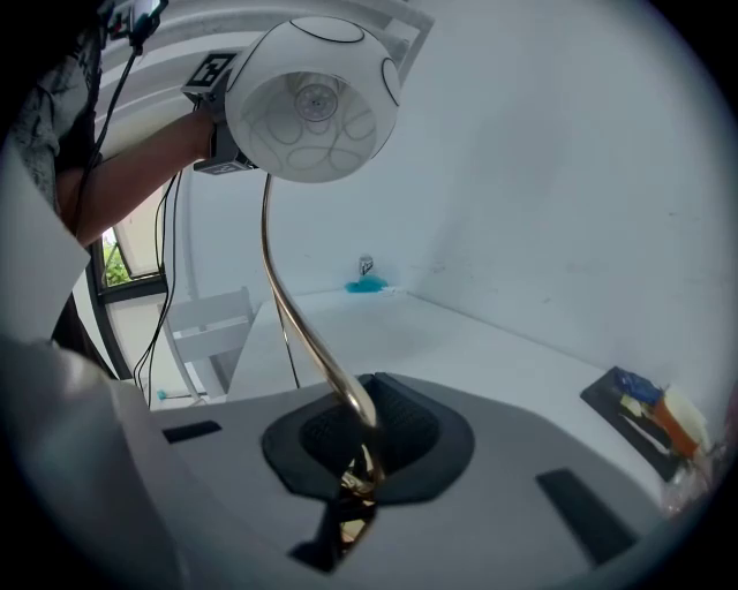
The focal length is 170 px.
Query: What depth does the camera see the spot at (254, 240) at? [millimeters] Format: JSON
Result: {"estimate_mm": 632}
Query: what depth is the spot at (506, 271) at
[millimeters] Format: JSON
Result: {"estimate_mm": 370}
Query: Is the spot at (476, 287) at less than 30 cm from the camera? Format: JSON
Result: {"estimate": false}
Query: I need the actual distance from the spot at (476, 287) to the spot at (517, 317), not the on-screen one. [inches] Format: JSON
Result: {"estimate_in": 5.5}
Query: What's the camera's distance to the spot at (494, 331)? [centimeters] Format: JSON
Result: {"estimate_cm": 37.5}
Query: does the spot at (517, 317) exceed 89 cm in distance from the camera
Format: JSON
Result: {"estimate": false}
